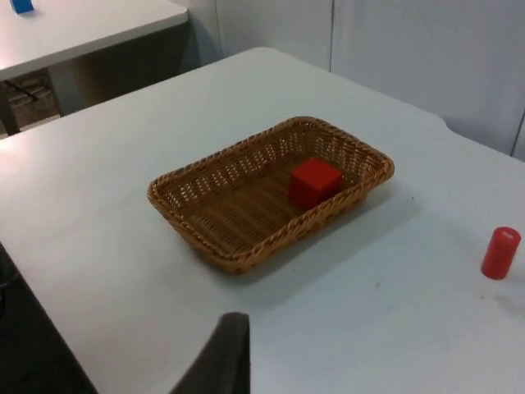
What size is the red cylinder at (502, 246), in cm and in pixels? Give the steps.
Actual size ~ 6.4 cm
Edge pixels: (491, 278), (510, 227)
Size in the image = sqrt((510 - 491)**2 + (278 - 227)**2) = 54 px
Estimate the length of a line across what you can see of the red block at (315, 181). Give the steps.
Actual size ~ 7.2 cm
Edge pixels: (289, 197), (335, 169)
Size in the image = sqrt((335 - 289)**2 + (197 - 169)**2) = 54 px
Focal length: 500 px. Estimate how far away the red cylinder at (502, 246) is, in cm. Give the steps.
Depth = focal length * actual size / size in the image = 500 * 6.4 / 54 = 59.3 cm
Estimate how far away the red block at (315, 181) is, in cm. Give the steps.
Depth = focal length * actual size / size in the image = 500 * 7.2 / 54 = 66.7 cm
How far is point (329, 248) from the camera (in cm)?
63.4
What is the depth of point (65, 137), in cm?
86.7
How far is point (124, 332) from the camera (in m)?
0.546
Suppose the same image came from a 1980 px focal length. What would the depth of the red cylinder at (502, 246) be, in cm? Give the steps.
Depth = focal length * actual size / size in the image = 1980 * 6.4 / 54 = 234.7 cm
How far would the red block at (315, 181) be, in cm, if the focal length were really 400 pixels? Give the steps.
Depth = focal length * actual size / size in the image = 400 * 7.2 / 54 = 53.3 cm
